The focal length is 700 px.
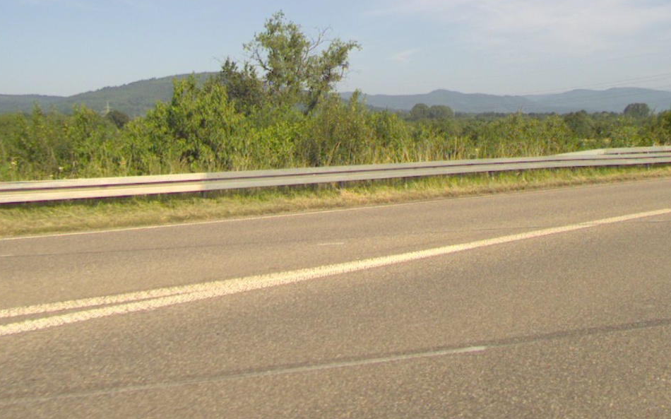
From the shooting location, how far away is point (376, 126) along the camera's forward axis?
22.2m

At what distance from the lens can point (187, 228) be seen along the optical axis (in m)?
10.4

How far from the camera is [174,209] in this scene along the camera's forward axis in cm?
1209

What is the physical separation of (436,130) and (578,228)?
18166mm

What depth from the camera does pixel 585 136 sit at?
100 feet

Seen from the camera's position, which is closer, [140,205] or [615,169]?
[140,205]

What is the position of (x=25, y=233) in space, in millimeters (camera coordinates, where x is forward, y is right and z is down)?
(10063, -4524, 345)

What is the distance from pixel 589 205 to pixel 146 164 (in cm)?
1088

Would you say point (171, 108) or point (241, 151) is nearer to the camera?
point (241, 151)

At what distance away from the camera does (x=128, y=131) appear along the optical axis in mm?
18498

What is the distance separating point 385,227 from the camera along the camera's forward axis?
10.3 meters

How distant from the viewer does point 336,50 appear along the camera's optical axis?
174 feet

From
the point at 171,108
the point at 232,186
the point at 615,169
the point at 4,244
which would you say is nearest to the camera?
the point at 4,244

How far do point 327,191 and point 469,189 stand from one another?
12.5ft

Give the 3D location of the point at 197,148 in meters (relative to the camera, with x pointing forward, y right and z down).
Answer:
(20.21, -4.04, -1.72)

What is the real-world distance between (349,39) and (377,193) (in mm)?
37056

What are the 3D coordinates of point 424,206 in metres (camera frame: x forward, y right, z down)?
(13.37, 1.66, -0.08)

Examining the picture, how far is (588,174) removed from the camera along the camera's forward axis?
21.0 m

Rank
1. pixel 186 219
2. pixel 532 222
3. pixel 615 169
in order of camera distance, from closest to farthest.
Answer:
pixel 532 222, pixel 186 219, pixel 615 169

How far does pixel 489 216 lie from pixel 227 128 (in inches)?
402

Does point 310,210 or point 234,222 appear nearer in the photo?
point 234,222

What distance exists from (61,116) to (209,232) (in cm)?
1211

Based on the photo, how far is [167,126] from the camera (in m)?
22.6
